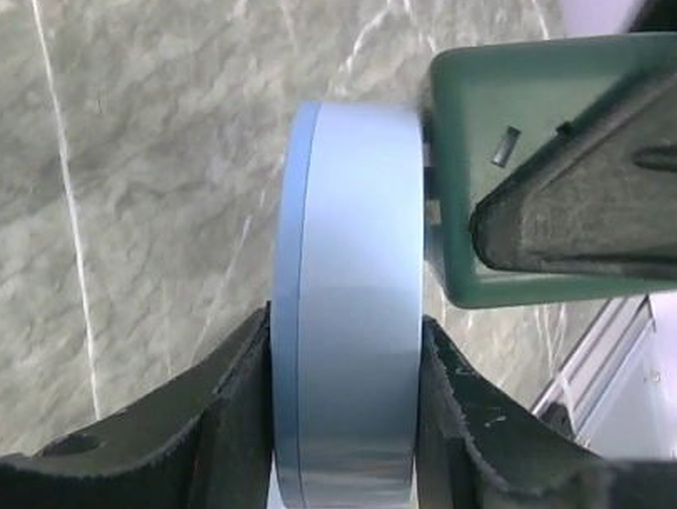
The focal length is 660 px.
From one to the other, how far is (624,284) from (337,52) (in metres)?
0.254

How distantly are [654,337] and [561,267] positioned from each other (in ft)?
2.046

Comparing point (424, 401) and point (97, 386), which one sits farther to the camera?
point (97, 386)

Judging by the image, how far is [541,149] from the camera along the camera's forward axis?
132mm

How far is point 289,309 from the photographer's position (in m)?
0.120

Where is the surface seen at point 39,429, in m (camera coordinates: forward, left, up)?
(0.263, 0.118, -0.069)

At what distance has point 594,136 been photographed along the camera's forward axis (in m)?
0.125

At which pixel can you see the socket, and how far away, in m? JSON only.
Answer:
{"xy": [461, 231], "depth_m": 0.136}

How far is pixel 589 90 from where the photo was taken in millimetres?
129

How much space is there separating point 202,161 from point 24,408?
127 mm

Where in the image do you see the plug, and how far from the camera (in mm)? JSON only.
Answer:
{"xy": [349, 331], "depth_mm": 119}

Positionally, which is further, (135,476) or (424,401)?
(424,401)

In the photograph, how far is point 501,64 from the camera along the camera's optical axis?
132 mm

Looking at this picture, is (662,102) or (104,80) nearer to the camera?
(662,102)

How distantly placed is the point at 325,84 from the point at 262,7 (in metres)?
0.052

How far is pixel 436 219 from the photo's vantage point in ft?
0.467

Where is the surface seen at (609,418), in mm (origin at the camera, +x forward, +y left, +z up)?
(608, -259, -156)

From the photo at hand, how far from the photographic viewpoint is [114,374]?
28.2 centimetres

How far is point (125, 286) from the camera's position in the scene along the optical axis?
283 millimetres
